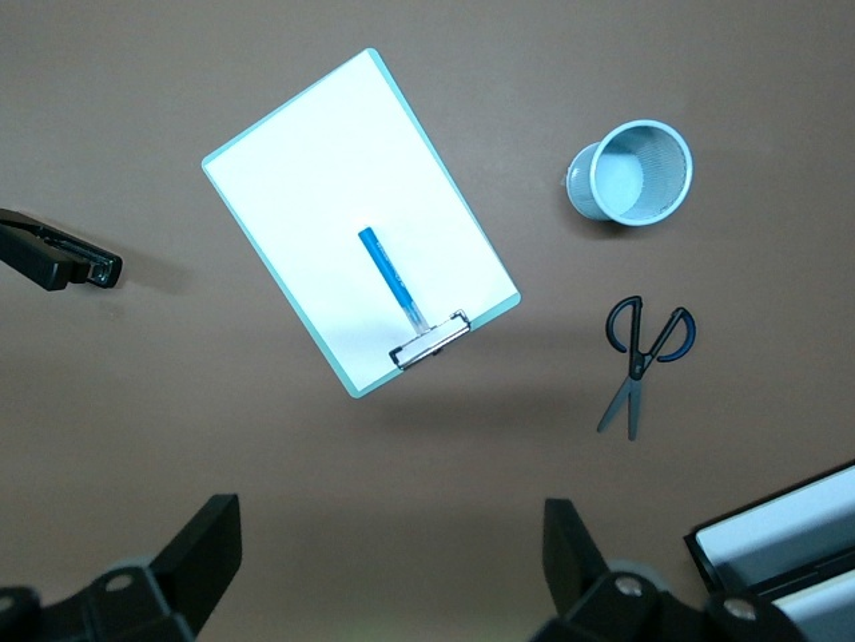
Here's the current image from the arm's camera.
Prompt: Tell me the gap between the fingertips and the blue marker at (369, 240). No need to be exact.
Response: 41cm, roughly.

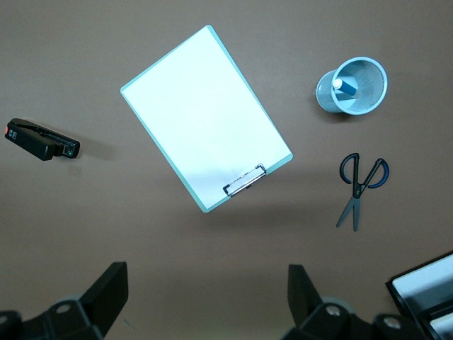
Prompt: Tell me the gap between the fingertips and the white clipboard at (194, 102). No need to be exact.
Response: 44cm, roughly.

